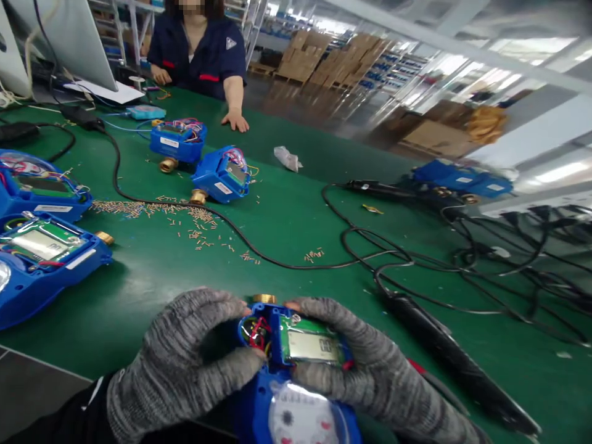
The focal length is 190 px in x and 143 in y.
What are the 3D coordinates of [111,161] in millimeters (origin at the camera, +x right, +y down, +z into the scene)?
(-415, -193, 325)

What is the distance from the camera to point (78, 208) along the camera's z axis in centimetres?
18.8

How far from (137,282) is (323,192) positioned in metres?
0.543

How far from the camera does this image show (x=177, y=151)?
35.0cm

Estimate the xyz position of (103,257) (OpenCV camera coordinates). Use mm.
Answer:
(-225, 60, 165)

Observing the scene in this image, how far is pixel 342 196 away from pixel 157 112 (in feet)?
2.290

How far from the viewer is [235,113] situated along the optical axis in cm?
72.0

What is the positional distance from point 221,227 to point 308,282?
201mm

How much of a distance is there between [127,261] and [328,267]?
0.363m

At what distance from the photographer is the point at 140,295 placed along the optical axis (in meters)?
0.208

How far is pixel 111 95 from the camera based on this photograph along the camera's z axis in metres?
0.439

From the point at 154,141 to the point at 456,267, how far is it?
2.566ft

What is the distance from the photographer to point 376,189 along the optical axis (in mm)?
700

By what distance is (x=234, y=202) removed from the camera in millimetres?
416

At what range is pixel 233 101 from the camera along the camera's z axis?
0.745 meters

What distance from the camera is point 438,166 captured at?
2.977ft

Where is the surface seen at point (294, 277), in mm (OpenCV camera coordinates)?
(-5, 128, 361)

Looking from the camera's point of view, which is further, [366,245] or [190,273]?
[366,245]

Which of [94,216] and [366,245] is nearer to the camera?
[94,216]

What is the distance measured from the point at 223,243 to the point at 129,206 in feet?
0.672
